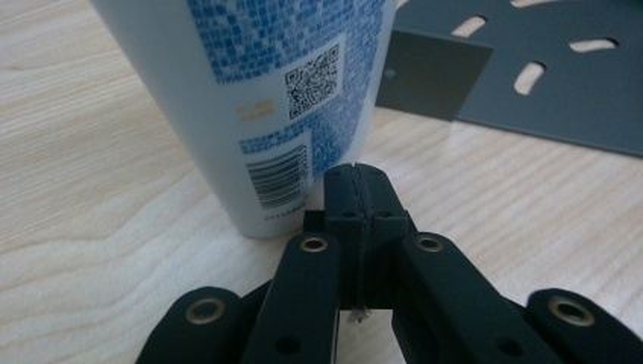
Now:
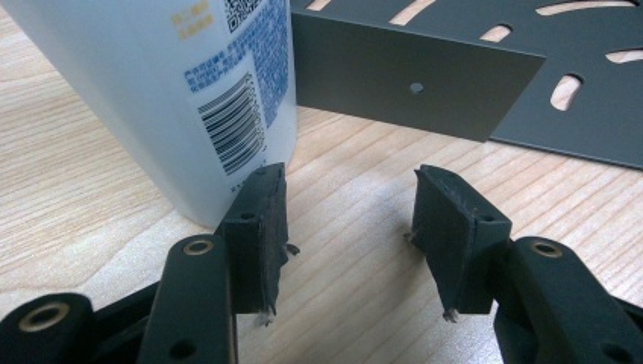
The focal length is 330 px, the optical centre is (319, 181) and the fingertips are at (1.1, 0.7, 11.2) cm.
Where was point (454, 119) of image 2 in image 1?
[425, 101]
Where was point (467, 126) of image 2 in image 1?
[436, 107]
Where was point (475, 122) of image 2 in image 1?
[443, 103]
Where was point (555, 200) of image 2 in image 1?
[509, 171]
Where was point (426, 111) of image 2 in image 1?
[400, 94]
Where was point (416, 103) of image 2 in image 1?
[391, 87]
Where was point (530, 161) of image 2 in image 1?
[491, 138]
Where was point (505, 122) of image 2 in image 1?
[469, 104]
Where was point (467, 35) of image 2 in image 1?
[440, 27]
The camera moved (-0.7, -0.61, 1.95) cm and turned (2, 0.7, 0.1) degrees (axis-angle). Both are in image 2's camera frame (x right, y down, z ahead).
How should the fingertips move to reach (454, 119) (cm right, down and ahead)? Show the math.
Match in image 1: (425, 101)
Lens distortion: small
With the camera's turn undone = (425, 101) rotated by (-2, -0.7, -0.1) degrees = (420, 113)
Shift in x = 420 - 454 = -34 px
Pixels from centre = 420 - 319 = 101 px
Depth = (focal length · move right - pixels from centre · move ahead) / shift = (330 · (-0.7) - 101 · 1.95) / (-34) = (-231 - 196.95) / (-34) = -427.95 / (-34) = 12.6 cm
Right of the camera = (x - centre x) · depth / focal length = (454 - 319) · 12.6 / 330 = 5.2 cm
Down from the camera = (y - centre y) · depth / focal length = (119 - 181) · 12.6 / 330 = -2.4 cm
From the fingertips = (right, down, depth) - fingertips = (5.2, -2.4, 12.6) - (1.1, 0.7, 11.2) = (4.1, -3.1, 1.4) cm
Between the fingers? no
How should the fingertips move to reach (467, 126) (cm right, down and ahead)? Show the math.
Match in image 1: (436, 107)
Lens distortion: small
With the camera's turn undone = (436, 107) rotated by (-2, -0.7, -0.1) degrees = (431, 119)
Shift in x = 431 - 467 = -36 px
Pixels from centre = 431 - 319 = 112 px
Depth = (focal length · move right - pixels from centre · move ahead) / shift = (330 · (-0.7) - 112 · 1.95) / (-36) = (-231 - 218.4) / (-36) = -449.4 / (-36) = 12.5 cm
Right of the camera = (x - centre x) · depth / focal length = (467 - 319) · 12.5 / 330 = 5.6 cm
Down from the camera = (y - centre y) · depth / focal length = (126 - 181) · 12.5 / 330 = -2.1 cm
From the fingertips = (right, down, depth) - fingertips = (5.6, -2.1, 12.5) - (1.1, 0.7, 11.2) = (4.5, -2.8, 1.3) cm
Between the fingers? no
